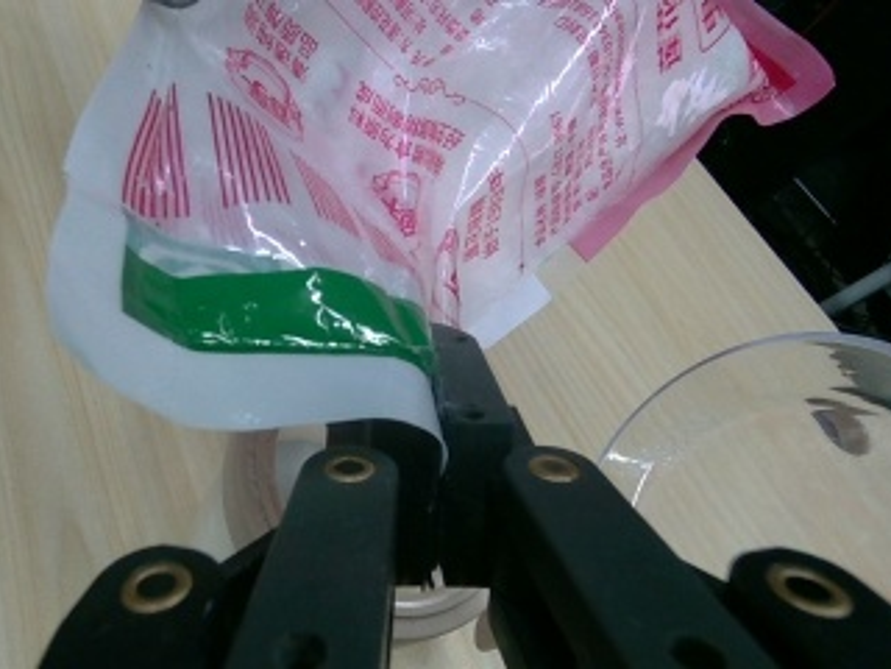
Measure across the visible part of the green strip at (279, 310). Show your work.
True span: about 1.2 cm
Endpoints: (275, 352), (283, 271)
Span in pixels = sqrt((283 - 275)^2 + (352 - 271)^2) = 81 px
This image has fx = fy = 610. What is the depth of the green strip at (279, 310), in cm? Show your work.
Depth = focal length * true span / span in pixels = 610 * 1.2 / 81 = 9.0 cm
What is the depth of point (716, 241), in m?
0.464
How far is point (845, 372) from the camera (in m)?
0.122
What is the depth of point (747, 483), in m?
0.335
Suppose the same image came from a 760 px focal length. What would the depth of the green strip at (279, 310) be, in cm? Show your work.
Depth = focal length * true span / span in pixels = 760 * 1.2 / 81 = 11.3 cm
